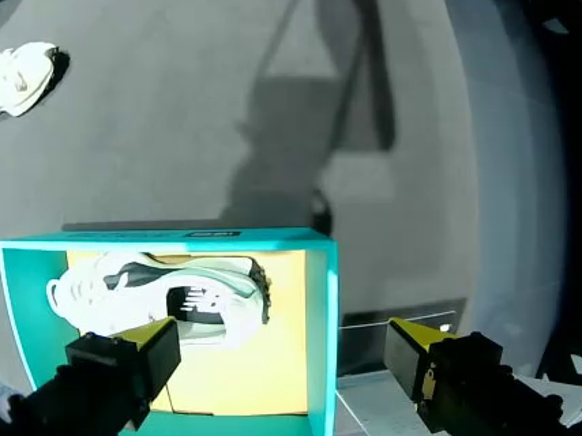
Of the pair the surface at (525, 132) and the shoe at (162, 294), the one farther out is the surface at (525, 132).
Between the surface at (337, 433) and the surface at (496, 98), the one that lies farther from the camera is the surface at (496, 98).
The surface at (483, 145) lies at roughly forty-seven centimetres from the camera.
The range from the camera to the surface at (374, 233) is thirty-seven centimetres.
